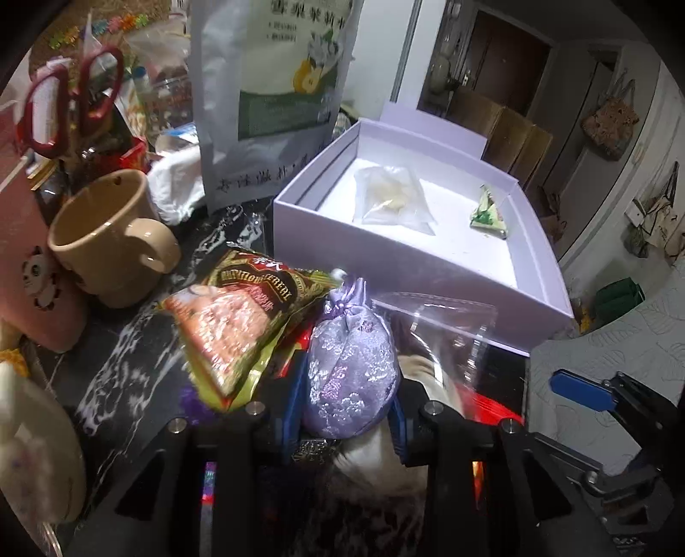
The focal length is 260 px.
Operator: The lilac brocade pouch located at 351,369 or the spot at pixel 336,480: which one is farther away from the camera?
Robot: the spot at pixel 336,480
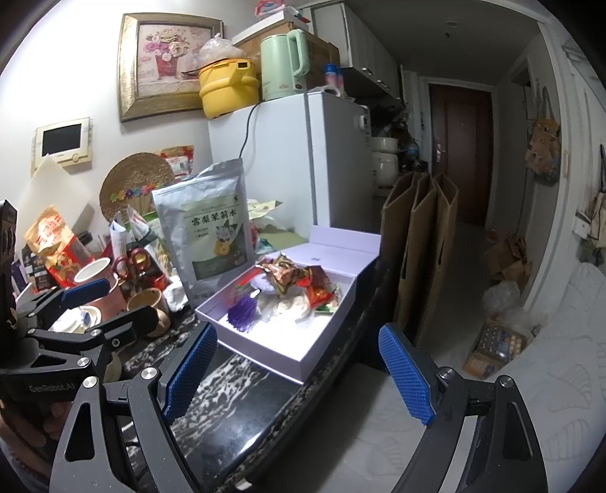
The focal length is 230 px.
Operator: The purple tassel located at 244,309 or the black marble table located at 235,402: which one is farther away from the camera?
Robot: the purple tassel
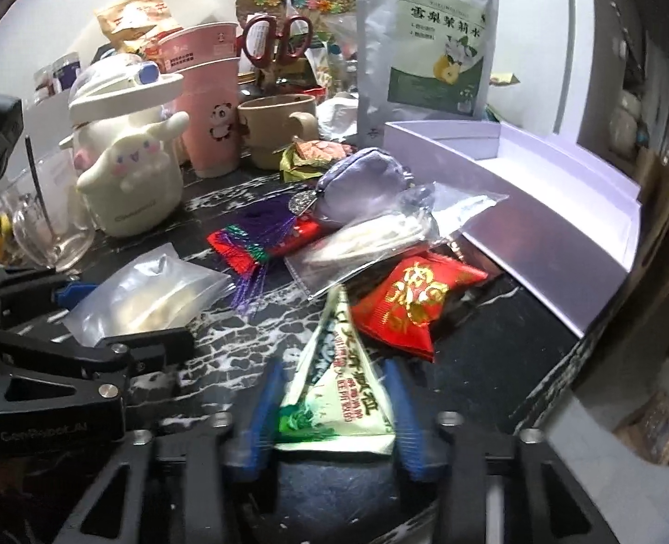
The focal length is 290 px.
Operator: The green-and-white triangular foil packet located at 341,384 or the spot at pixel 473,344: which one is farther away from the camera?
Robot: the spot at pixel 473,344
